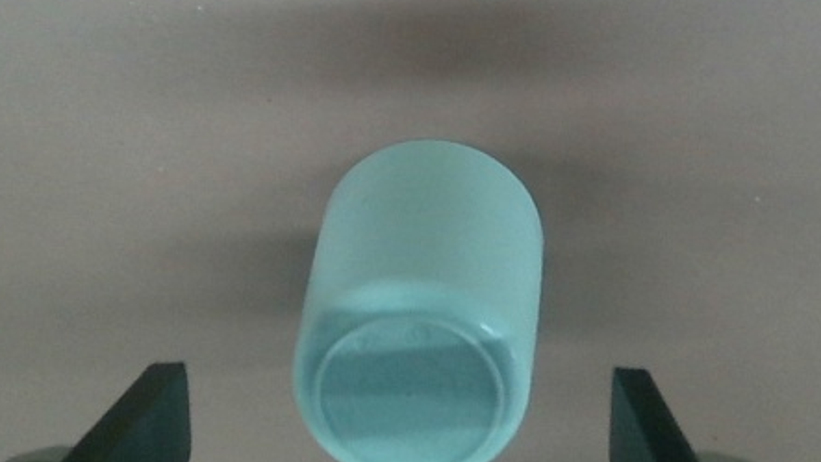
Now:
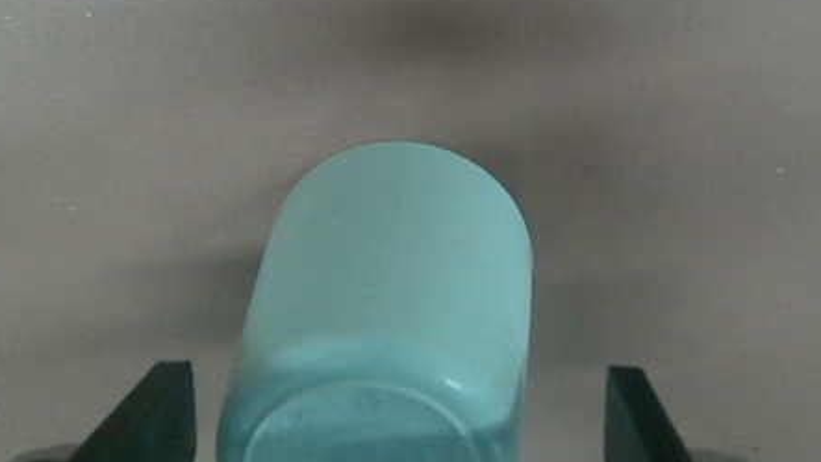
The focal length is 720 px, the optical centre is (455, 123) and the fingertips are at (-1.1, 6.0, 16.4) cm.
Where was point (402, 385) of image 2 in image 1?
[447, 323]
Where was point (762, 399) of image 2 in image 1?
[742, 390]
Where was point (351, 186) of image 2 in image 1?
[398, 172]
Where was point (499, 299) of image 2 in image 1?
[520, 272]
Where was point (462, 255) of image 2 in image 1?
[491, 233]
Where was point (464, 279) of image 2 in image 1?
[493, 251]
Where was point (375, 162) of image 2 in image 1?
[419, 154]
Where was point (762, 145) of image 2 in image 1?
[745, 174]
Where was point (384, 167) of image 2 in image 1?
[427, 159]
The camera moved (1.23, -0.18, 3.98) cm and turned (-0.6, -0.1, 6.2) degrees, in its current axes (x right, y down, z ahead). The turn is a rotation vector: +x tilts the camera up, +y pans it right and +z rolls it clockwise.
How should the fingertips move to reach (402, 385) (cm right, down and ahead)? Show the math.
Same point in image 1: (447, 323)
Lens distortion: small
Corrected for the turn = (447, 323) rotated by (0.6, 0.1, -6.2) degrees = (469, 315)
Parallax in y = 315 - 385 = -70 px
Pixels from centre = 315 - 123 = 192 px
Depth = (focal length * move down - pixels from centre * move ahead) / parallax = (720 * (-0.18) - 192 * 3.98) / (-70) = (-129.6 - 764.16) / (-70) = -893.76 / (-70) = 12.8 cm
Right of the camera = (x - centre x) * depth / focal length = (402 - 455) * 12.8 / 720 = -0.9 cm
Down from the camera = (y - centre y) * depth / focal length = (385 - 123) * 12.8 / 720 = 4.7 cm
Offset = (right, down, depth) - fingertips = (-0.9, 4.7, 12.8) - (-1.1, 6.0, 16.4) = (0.2, -1.3, -3.6) cm
Is that point where the fingertips would close? maybe
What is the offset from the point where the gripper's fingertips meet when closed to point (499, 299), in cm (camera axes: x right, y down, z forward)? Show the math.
Same point in image 1: (520, 272)
Lens distortion: small
Corrected for the turn = (520, 272) rotated by (0.6, 0.1, -6.2) degrees = (536, 256)
Parallax in y = 256 - 299 = -43 px
Pixels from centre = 256 - 123 = 133 px
Depth = (focal length * move down - pixels from centre * move ahead) / parallax = (720 * (-0.18) - 133 * 3.98) / (-43) = (-129.6 - 529.34) / (-43) = -658.94 / (-43) = 15.3 cm
Right of the camera = (x - centre x) * depth / focal length = (499 - 455) * 15.3 / 720 = 0.9 cm
Down from the camera = (y - centre y) * depth / focal length = (299 - 123) * 15.3 / 720 = 3.7 cm
Offset = (right, down, depth) - fingertips = (0.9, 3.7, 15.3) - (-1.1, 6.0, 16.4) = (2.0, -2.3, -1.1) cm
Is that point where the fingertips would close? no
